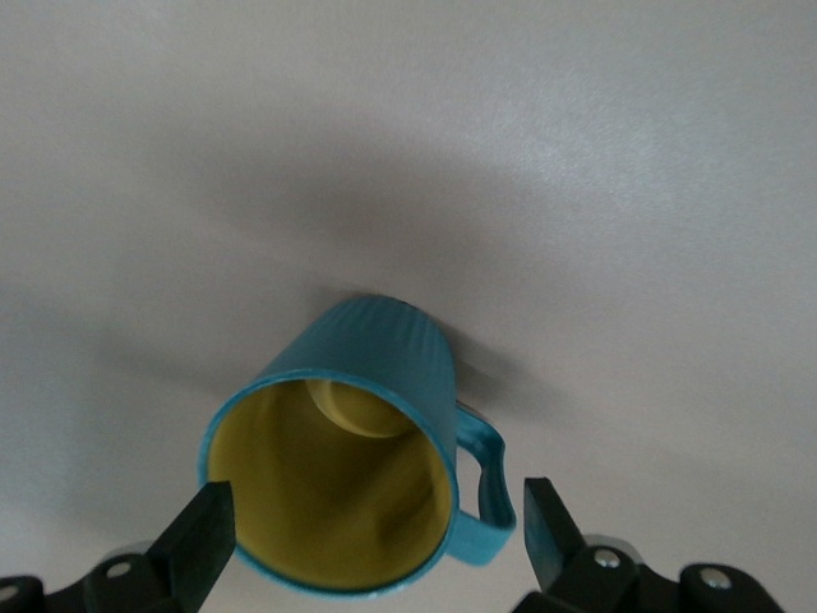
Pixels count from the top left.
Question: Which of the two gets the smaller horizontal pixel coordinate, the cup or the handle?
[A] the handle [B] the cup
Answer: B

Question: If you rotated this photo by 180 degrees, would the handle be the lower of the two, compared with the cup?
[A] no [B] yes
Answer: A

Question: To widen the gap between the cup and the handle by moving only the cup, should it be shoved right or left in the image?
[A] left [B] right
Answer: A

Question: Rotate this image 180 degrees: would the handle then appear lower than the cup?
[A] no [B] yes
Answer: A

